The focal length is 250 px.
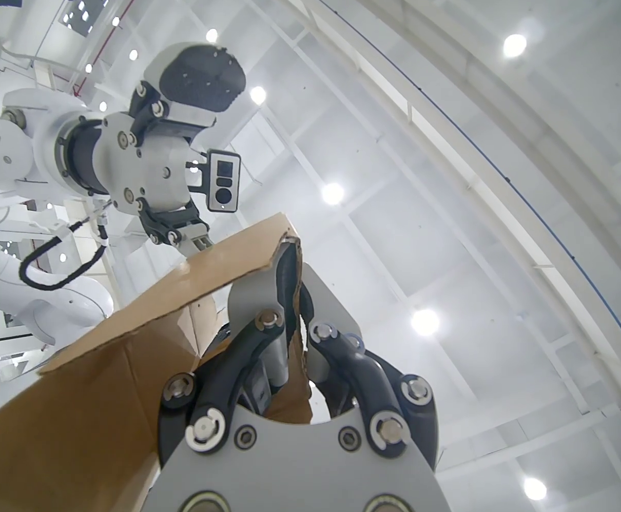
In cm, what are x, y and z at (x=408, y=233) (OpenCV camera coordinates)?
(286.0, -66.1, 731.7)

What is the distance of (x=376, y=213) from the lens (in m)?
7.614

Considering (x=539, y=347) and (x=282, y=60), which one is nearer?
(x=539, y=347)

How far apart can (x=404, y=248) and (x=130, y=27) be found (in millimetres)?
13364

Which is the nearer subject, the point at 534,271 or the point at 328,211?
the point at 534,271

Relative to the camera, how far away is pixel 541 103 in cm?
423.5

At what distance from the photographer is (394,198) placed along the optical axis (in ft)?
24.205

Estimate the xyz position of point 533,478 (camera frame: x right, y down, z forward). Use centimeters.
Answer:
(592.8, 584.2, 568.8)

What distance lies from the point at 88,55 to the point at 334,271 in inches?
526.41

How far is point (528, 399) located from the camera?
5955 mm

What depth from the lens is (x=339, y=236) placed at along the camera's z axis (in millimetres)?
8032

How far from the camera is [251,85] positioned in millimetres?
8242

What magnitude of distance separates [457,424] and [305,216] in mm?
7804

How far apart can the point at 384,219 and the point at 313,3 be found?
5639 millimetres

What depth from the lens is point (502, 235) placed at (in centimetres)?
556.9

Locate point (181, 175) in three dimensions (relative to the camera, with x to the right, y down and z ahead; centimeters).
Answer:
(-10.6, -6.6, 19.6)

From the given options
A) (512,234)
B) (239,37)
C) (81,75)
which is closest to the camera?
(512,234)

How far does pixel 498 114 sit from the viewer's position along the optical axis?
5075 mm

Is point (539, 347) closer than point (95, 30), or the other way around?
point (539, 347)

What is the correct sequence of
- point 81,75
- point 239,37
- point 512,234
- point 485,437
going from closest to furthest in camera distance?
point 512,234, point 485,437, point 239,37, point 81,75

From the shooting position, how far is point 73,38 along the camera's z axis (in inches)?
331.18

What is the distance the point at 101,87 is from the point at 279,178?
8982mm

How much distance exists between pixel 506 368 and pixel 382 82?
302.57 inches
